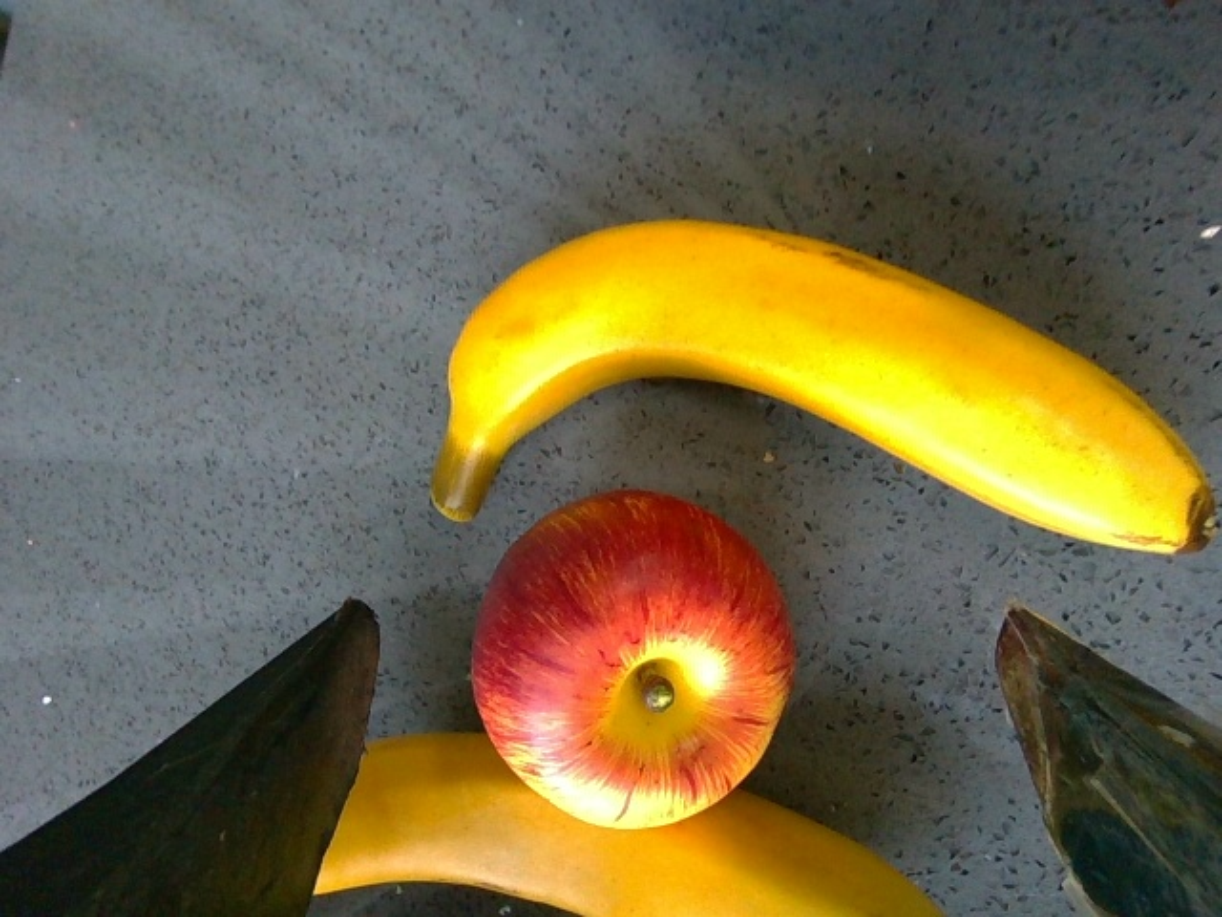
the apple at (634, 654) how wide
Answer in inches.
2.7 in

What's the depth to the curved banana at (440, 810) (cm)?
19.9 cm

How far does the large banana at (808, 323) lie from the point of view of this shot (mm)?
169 mm

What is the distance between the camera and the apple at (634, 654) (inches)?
6.0 in

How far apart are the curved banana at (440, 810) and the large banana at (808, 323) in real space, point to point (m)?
0.154 m

